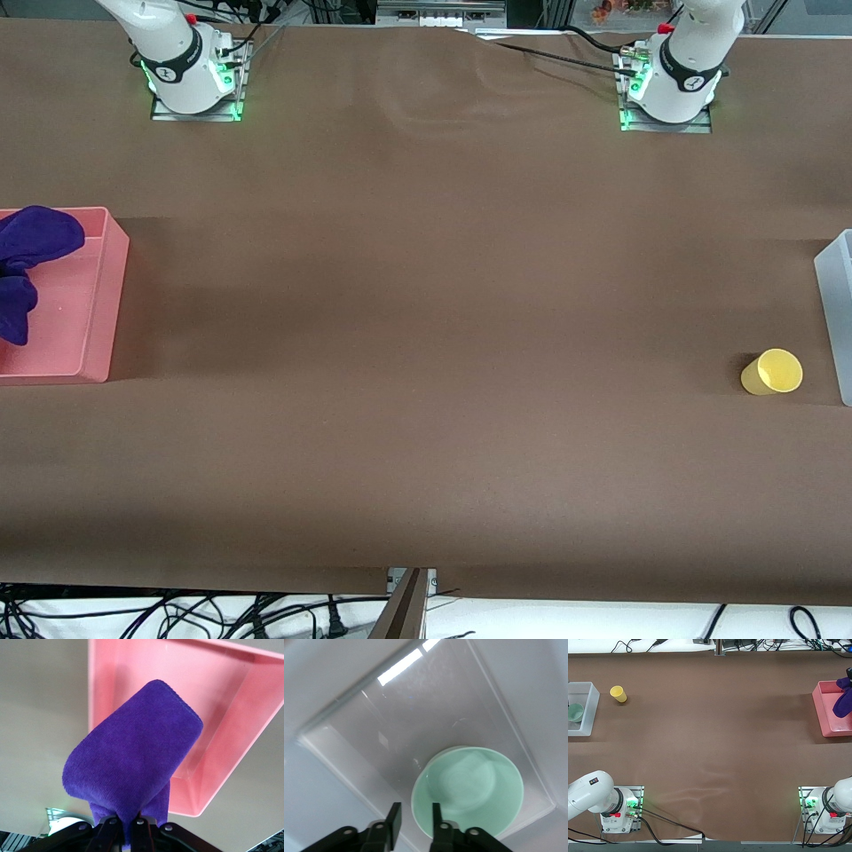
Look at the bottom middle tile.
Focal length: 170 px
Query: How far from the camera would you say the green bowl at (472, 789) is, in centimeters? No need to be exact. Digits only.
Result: 23
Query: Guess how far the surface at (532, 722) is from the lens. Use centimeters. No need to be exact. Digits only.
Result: 21
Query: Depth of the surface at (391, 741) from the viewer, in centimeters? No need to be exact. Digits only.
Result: 20
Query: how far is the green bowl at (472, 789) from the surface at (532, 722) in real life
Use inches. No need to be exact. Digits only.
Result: 4
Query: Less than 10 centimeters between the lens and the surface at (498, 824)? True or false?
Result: false
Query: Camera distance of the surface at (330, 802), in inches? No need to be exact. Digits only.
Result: 9
